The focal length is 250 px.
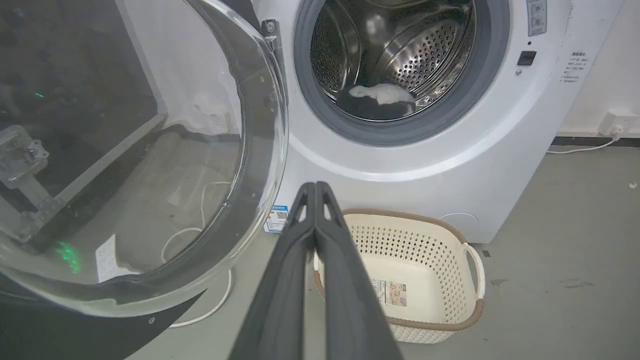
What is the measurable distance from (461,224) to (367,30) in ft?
1.938

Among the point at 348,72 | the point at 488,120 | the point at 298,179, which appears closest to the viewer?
the point at 488,120

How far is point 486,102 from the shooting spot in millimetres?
422

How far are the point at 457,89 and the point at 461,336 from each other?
1.637ft

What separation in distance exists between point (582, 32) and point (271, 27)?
1.516 feet

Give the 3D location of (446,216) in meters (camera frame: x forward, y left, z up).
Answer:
(0.574, -0.306, -0.100)

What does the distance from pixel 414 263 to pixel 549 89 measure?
1.486ft

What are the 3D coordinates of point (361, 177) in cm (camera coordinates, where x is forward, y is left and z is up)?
(54.0, -9.5, -0.7)

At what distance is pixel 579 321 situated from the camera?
0.486 m

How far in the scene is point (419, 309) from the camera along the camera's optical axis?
0.533 meters

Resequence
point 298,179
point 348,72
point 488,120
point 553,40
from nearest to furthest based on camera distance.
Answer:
point 553,40
point 488,120
point 298,179
point 348,72

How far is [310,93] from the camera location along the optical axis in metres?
0.453

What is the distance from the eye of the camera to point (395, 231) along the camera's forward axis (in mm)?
591

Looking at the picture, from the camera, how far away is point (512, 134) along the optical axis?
0.431 meters

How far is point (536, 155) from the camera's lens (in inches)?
17.73

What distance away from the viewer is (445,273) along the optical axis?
545 millimetres

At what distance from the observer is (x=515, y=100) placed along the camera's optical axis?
41.1 centimetres

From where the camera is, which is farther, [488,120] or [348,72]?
[348,72]

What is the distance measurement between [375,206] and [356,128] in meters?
0.200

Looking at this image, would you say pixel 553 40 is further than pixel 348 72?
No

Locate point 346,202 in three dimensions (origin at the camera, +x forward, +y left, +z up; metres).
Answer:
(0.586, -0.069, -0.067)

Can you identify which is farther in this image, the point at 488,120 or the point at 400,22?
the point at 400,22

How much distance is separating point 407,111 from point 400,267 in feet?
1.261
